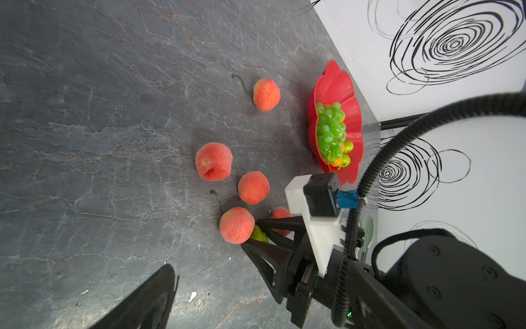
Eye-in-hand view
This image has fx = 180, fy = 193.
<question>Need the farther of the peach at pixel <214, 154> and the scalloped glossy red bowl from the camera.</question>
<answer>the scalloped glossy red bowl</answer>
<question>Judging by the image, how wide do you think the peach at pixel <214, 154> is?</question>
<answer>40 mm</answer>
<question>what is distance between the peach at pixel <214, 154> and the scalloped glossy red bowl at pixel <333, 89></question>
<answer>368 mm</answer>
